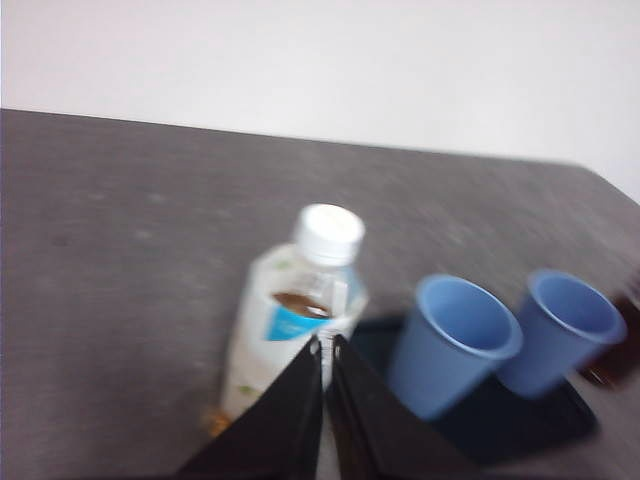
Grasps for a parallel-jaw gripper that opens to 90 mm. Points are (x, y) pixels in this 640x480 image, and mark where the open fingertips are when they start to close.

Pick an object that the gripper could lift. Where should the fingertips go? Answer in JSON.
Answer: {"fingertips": [[396, 317], [493, 390]]}

